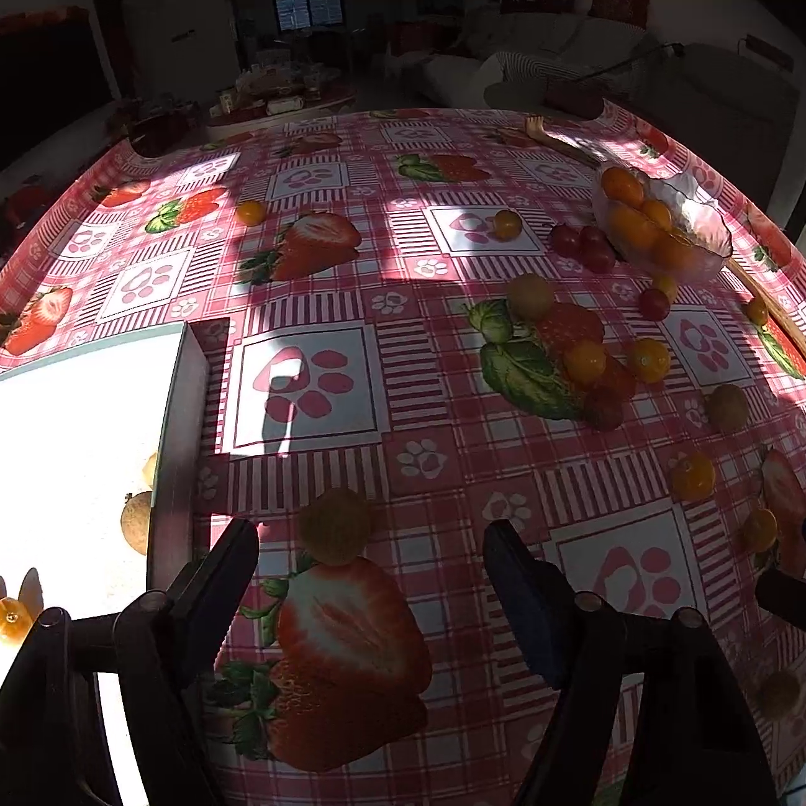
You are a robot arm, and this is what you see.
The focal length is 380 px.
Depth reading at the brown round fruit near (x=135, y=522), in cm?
12.0 centimeters.
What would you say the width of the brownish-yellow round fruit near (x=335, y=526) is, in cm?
2.6 centimeters.
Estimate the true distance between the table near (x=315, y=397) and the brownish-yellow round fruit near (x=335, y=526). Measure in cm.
6.9 centimeters.
